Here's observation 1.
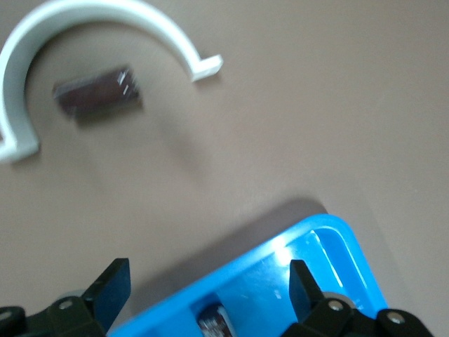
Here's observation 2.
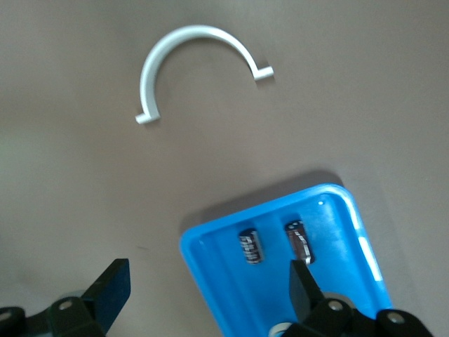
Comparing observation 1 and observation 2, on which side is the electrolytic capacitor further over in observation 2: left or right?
right
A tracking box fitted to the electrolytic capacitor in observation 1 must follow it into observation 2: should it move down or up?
down
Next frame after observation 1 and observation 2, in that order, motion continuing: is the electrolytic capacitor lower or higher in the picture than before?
lower
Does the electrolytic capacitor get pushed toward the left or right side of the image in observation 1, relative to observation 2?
left
